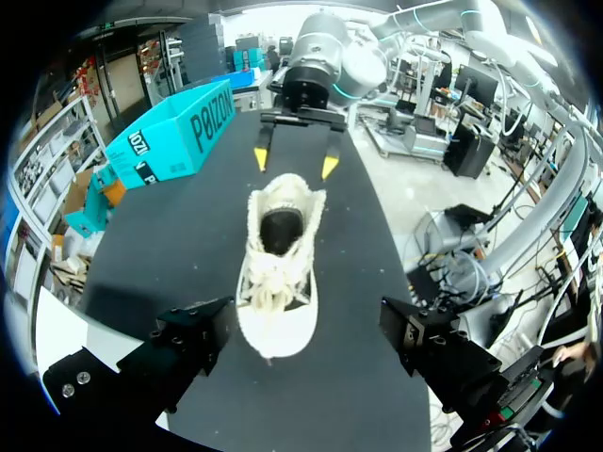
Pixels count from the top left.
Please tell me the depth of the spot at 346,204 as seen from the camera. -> 0.35 m.
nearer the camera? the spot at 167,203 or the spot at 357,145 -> The spot at 167,203.
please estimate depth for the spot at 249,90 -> 1.10 m.
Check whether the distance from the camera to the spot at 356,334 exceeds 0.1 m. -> Yes.
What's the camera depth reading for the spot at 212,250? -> 0.29 m.
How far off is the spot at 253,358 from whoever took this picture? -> 0.20 m.
